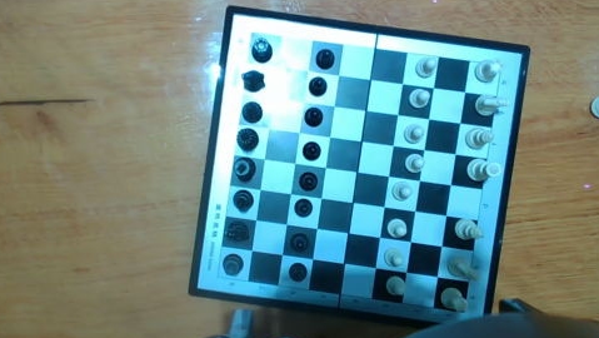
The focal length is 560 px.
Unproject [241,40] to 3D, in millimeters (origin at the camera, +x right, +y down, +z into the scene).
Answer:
(-42, -92, 409)

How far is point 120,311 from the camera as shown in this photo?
0.422m

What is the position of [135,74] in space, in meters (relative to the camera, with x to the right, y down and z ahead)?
(-0.123, -0.071, 0.422)

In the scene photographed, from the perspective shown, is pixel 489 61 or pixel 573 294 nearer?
pixel 489 61

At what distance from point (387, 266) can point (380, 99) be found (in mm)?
121

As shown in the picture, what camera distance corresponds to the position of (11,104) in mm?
418

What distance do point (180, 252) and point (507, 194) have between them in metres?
0.244

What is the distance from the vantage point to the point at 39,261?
0.420 metres

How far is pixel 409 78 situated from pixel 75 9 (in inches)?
9.94

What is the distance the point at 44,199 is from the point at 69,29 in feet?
0.423

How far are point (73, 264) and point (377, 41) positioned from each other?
28.0 cm

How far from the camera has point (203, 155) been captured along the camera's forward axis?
424 mm

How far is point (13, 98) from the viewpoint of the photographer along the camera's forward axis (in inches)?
16.47

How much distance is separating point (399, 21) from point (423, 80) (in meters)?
0.050

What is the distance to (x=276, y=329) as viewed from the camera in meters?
0.424

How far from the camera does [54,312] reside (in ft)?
1.378

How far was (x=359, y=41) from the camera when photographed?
41.3 centimetres

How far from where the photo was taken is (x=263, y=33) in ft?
1.344

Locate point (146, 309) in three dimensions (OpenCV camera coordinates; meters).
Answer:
(-0.116, 0.107, 0.422)
